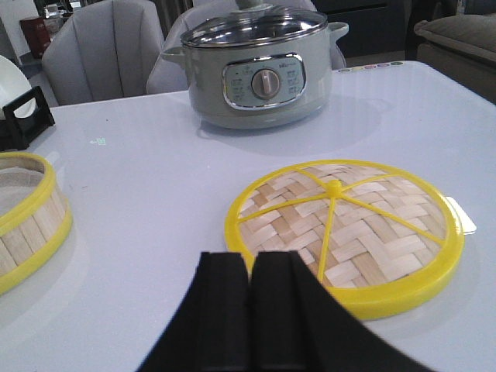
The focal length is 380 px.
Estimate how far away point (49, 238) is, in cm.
40.2
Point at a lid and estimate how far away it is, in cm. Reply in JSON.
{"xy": [373, 229], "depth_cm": 32.7}
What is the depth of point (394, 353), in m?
0.07
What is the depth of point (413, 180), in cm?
40.2
